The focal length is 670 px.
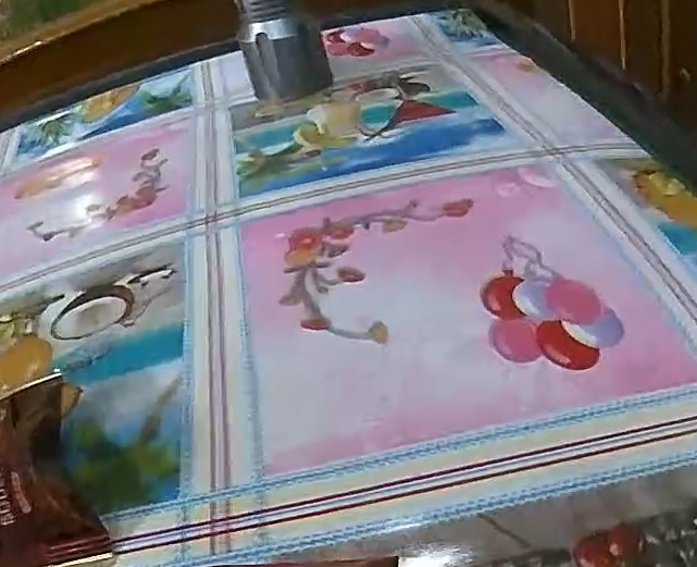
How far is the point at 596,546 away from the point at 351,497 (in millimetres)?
58

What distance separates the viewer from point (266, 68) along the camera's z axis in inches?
14.46

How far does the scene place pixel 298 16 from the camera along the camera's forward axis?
35.8 centimetres

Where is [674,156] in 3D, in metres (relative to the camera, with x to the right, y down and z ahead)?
(0.138, -0.063, 0.261)

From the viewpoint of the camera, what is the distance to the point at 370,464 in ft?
0.52

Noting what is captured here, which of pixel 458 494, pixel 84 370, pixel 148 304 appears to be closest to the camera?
pixel 458 494

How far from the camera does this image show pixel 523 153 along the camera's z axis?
280mm

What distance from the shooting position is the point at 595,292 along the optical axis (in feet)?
0.66

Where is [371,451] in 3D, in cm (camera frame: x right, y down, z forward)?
(0.6, 4.1, 16.3)

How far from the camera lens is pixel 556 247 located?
0.727 ft

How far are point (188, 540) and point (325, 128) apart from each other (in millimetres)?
232

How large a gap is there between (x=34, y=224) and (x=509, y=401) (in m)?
0.25

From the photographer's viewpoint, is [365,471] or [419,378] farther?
[419,378]

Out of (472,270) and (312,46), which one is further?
(312,46)

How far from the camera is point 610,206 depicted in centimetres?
24.0

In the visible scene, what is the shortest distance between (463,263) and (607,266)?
48 mm

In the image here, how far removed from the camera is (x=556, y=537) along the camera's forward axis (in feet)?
0.44

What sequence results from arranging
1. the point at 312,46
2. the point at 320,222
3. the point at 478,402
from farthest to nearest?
1. the point at 312,46
2. the point at 320,222
3. the point at 478,402

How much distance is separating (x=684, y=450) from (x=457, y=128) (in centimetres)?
19.6

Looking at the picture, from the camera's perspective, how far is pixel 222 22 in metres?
1.10

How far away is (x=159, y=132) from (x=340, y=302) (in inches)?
8.52

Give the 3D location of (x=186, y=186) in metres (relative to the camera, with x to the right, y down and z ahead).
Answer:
(-0.073, -0.047, 0.306)
